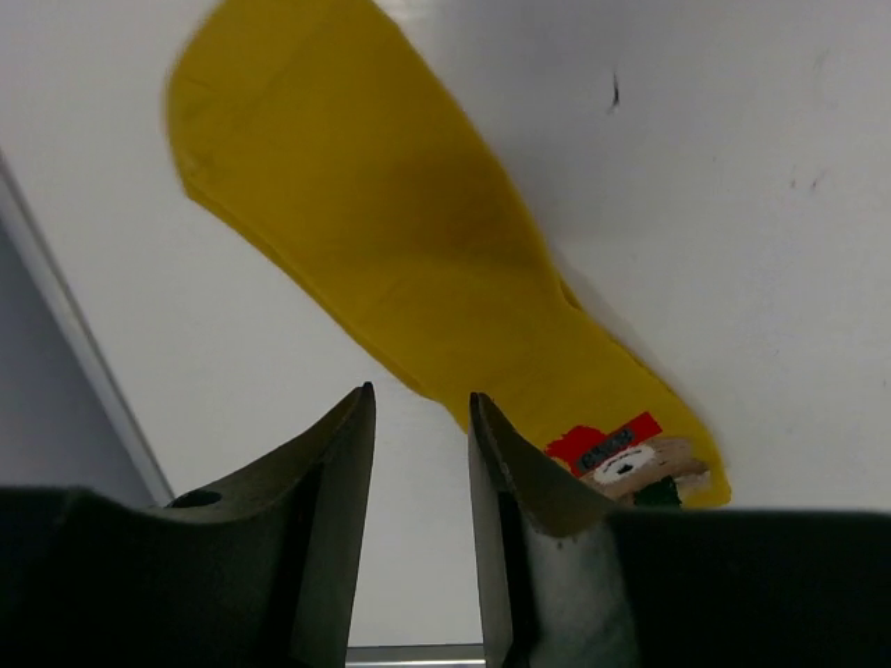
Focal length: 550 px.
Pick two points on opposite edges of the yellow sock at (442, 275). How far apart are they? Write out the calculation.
True size ≈ 8.4 cm
Endpoints: (358, 341), (526, 212)
Size in pixels = √((526 − 358)² + (341 − 212)²) = 212 px
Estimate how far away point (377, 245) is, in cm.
20.5
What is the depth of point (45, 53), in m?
0.181
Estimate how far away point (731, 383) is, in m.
0.234
